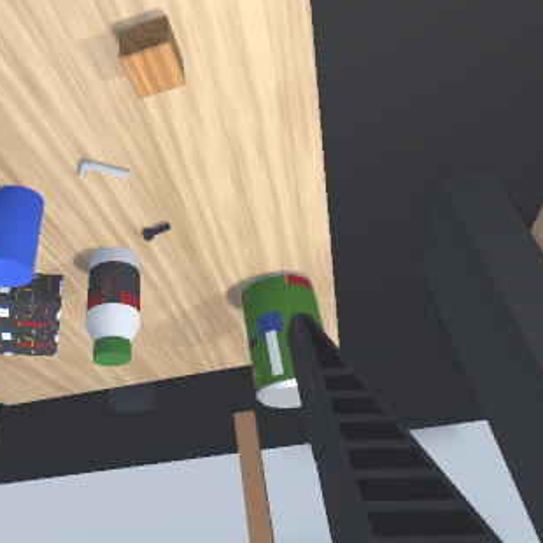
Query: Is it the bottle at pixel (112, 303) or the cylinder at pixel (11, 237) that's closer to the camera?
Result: The cylinder, I think.
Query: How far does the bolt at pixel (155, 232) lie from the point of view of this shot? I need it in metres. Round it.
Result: It's roughly 0.37 m from the lens.
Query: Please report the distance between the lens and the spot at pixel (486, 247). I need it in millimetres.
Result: I'd estimate 1358 mm.
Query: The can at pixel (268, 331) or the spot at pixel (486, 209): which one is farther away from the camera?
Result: The spot at pixel (486, 209) is the farther one.
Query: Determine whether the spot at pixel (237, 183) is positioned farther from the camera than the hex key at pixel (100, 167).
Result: yes
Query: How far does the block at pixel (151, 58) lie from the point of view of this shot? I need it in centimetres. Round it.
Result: Estimated at 22 cm.
